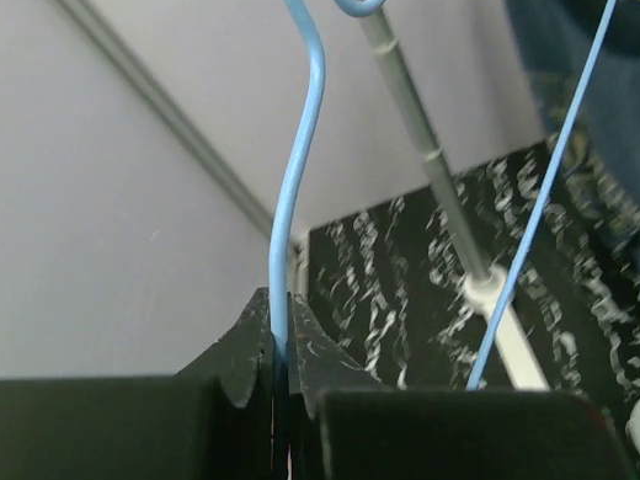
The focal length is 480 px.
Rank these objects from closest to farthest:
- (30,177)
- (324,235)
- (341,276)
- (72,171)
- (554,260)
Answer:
1. (30,177)
2. (72,171)
3. (554,260)
4. (341,276)
5. (324,235)

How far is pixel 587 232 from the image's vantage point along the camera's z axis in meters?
0.62

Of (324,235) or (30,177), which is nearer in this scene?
(30,177)

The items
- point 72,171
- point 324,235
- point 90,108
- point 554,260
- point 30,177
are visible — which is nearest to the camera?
point 30,177

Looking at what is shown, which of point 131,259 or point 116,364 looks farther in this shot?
point 131,259

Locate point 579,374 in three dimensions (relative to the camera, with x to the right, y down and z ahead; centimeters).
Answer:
(27.6, 14.4, 52.4)

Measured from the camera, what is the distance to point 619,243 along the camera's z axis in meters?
0.55

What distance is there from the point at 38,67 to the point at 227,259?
1.175ft

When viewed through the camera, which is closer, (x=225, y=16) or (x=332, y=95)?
(x=225, y=16)

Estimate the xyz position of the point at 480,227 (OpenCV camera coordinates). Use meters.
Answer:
(0.233, -0.019, 0.712)

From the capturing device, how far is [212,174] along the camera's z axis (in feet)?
2.52

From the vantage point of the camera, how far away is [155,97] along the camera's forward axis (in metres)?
0.67

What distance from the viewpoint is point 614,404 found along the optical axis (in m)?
0.49

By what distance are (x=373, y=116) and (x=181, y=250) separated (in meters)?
0.34

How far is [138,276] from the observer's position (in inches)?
22.09

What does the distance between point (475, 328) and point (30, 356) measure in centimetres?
49.9

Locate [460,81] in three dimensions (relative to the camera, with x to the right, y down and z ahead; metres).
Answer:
(0.197, -0.222, 0.683)

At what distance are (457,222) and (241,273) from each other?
0.37 meters

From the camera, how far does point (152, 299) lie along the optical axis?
56.8 centimetres

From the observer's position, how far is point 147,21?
0.61 m

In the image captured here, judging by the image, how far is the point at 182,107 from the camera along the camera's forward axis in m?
0.71

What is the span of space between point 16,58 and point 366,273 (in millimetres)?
545

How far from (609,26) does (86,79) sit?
55.5 cm
